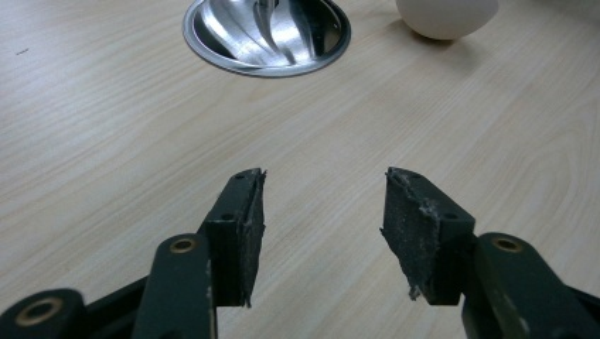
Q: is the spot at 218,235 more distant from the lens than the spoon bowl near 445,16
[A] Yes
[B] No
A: [B] No
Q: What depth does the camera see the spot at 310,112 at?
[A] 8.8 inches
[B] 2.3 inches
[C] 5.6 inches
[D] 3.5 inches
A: [A] 8.8 inches
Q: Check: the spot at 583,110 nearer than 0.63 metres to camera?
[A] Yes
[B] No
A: [A] Yes
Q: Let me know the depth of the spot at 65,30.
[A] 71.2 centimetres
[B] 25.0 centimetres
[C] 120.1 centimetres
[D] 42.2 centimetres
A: [B] 25.0 centimetres
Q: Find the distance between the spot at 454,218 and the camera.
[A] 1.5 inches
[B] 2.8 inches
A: [B] 2.8 inches
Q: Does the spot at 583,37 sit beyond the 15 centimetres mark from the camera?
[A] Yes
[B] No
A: [A] Yes
